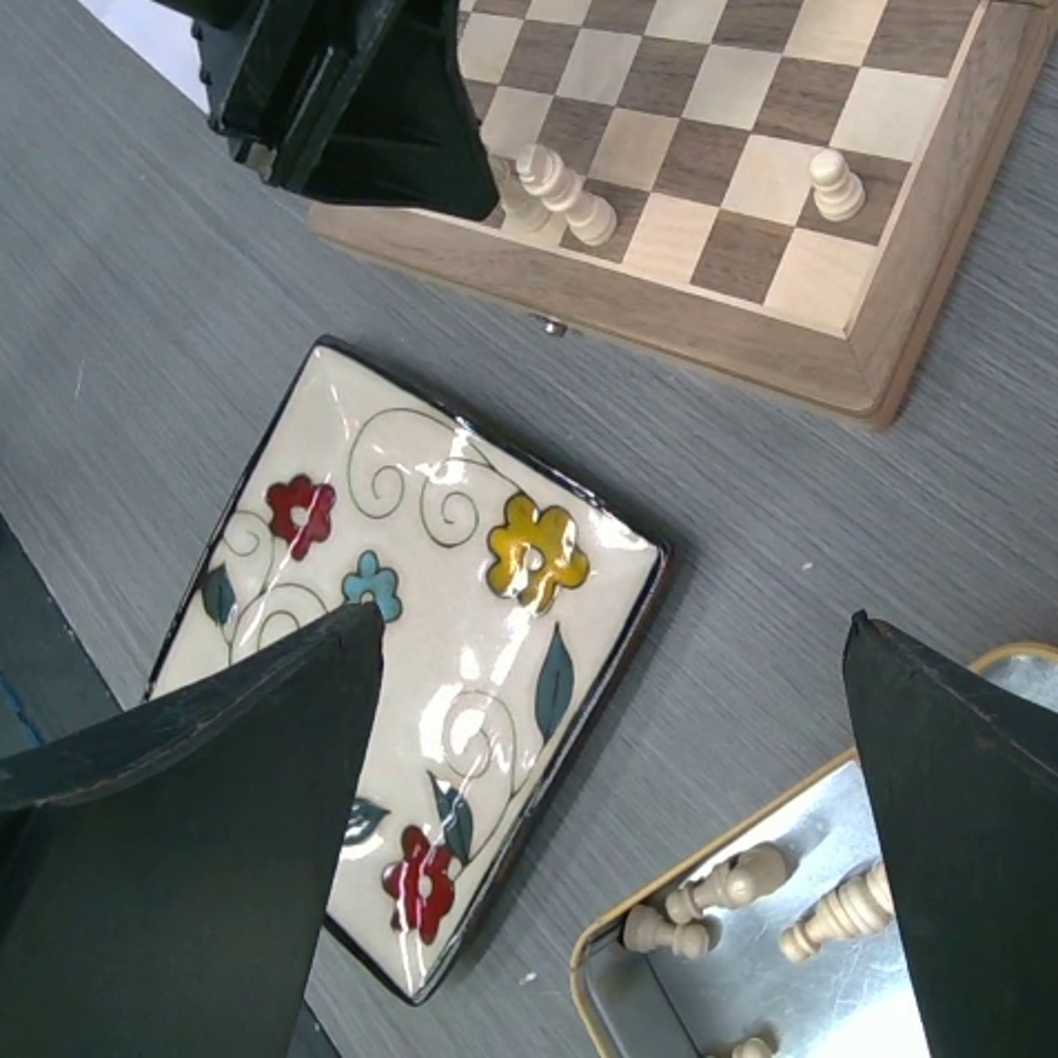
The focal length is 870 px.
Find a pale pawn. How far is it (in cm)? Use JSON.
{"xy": [753, 875], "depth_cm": 28.0}
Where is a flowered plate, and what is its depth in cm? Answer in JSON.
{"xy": [513, 586], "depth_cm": 35.0}
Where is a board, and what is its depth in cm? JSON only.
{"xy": [690, 105], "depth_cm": 32.8}
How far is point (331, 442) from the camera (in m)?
0.40
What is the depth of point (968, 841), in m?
0.10
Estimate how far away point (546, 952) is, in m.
0.34
